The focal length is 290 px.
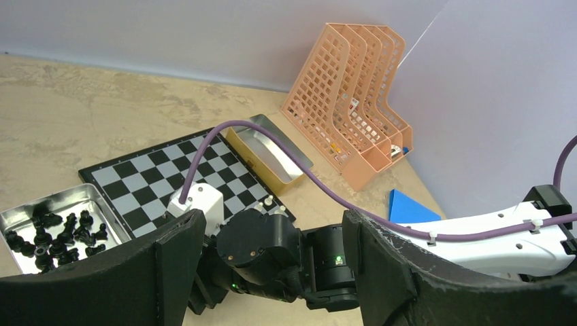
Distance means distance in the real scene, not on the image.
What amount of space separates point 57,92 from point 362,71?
75.1 centimetres

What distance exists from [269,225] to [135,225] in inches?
11.75

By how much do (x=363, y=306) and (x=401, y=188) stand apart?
2.632 ft

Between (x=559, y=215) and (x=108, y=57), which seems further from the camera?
(x=108, y=57)

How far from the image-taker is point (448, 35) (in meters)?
0.899

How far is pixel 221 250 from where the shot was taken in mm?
277

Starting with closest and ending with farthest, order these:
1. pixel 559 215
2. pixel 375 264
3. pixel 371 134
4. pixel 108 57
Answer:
1. pixel 375 264
2. pixel 559 215
3. pixel 108 57
4. pixel 371 134

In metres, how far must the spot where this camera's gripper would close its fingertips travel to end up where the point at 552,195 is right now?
0.315

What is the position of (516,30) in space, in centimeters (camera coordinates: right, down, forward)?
(57.6, -34.7, 74.3)

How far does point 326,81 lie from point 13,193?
0.629 m

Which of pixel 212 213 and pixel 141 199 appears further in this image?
pixel 141 199

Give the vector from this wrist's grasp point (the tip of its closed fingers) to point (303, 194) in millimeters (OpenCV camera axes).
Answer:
(32, 42, 531)

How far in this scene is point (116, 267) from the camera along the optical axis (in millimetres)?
73

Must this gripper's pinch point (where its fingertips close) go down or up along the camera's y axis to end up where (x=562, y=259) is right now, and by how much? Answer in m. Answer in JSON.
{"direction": "down", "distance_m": 0.061}

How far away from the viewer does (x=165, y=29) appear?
673 mm

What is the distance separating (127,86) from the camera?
2.164 ft

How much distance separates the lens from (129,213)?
469 millimetres

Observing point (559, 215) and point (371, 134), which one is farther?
point (371, 134)

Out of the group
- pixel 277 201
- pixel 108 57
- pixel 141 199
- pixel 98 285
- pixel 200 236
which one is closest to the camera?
pixel 98 285

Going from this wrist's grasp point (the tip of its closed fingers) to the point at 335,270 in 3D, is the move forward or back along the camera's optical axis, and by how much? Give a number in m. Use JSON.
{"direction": "forward", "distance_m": 0.145}

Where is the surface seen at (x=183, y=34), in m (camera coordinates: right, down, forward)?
(-0.262, -0.316, 0.696)

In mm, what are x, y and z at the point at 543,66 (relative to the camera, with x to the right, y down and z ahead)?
(605, -241, 699)

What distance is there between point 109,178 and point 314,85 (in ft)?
1.643

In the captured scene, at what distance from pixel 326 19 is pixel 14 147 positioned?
740 mm

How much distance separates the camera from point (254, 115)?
0.786 metres

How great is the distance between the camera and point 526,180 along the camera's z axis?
736mm

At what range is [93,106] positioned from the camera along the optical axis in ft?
1.926
